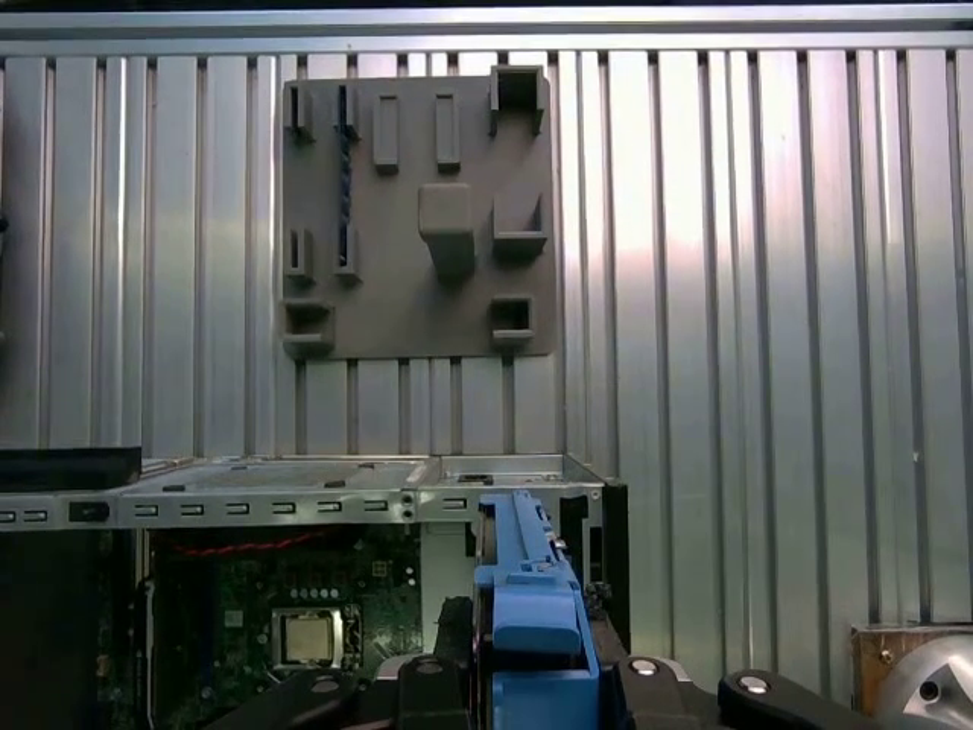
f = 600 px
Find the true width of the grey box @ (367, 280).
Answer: roughly 8.0 inches
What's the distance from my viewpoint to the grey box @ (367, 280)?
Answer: roughly 17.9 inches
